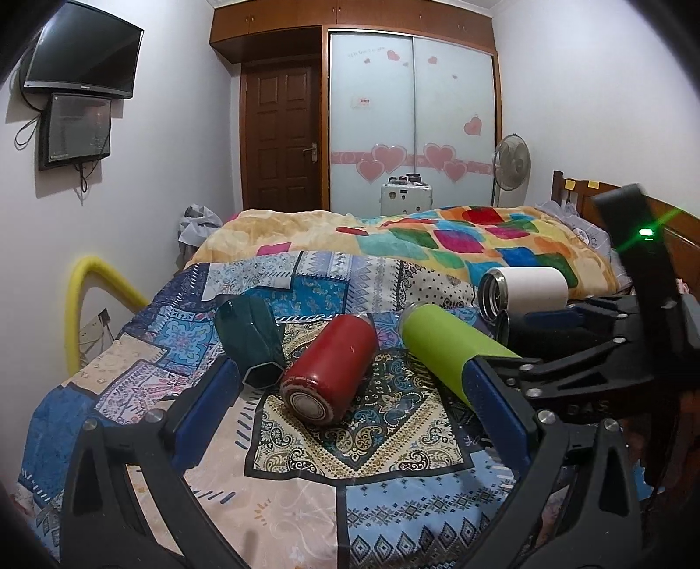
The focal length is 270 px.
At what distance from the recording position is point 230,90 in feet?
6.800

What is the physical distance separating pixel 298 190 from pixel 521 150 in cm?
212.1

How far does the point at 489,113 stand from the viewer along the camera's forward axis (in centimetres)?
178.2

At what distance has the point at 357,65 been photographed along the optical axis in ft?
5.369

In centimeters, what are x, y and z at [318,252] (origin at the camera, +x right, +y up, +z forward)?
(-7.3, 7.4, 61.8)

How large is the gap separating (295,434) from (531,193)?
218.6 cm

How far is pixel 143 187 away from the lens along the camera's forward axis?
1.105 meters

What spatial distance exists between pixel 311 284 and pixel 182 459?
50.6cm

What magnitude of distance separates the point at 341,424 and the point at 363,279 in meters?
0.386

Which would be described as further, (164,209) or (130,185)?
(164,209)

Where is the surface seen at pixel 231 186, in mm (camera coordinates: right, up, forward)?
(-1239, 1025, 2491)

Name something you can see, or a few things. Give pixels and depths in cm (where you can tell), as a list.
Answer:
- fan (512,163): 149.9 cm
- yellow padded rail (73,301)
- wooden headboard (656,218)
- dark green faceted cup (251,339): 24.8 cm
- colourful blanket (437,236): 82.9 cm

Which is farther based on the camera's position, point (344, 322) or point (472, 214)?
point (472, 214)

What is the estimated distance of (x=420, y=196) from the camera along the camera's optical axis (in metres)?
1.746

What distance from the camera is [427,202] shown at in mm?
1757

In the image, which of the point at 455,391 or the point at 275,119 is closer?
the point at 455,391

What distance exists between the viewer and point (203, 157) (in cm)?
180.8

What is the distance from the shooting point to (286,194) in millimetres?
2647
